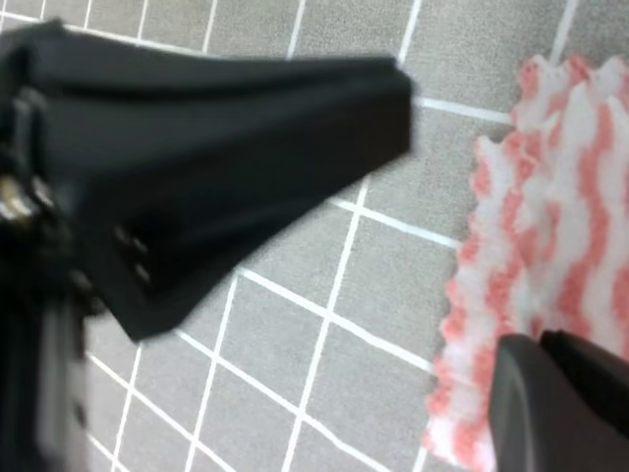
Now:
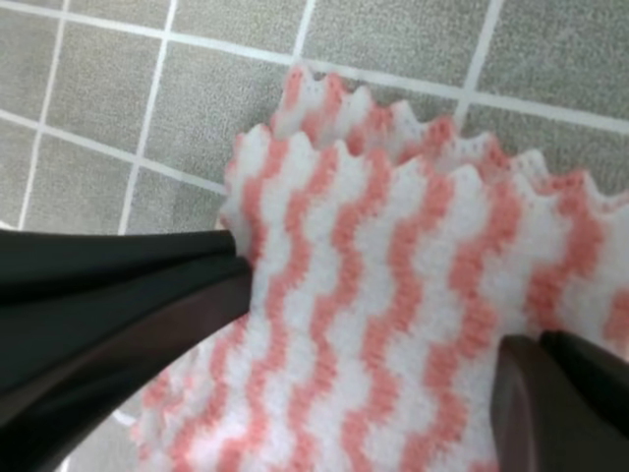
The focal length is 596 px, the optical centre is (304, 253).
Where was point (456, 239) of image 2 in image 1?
out of view
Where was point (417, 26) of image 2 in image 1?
out of view
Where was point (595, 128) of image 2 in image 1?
out of view
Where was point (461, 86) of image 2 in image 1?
out of view
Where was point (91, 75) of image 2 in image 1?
[342, 18]
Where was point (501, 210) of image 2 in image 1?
out of view
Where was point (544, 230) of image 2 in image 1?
out of view
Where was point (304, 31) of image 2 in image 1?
out of view
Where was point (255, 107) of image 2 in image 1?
[531, 30]
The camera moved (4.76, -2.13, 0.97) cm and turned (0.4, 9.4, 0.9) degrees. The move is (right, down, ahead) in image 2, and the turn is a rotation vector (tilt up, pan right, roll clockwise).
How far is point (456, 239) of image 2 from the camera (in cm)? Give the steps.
Same point in image 1: out of view, so can't triangulate
Depth by eye: about 12.5 cm
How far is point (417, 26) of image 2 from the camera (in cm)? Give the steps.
Same point in image 1: out of view, so can't triangulate
Depth by eye: about 14.3 cm
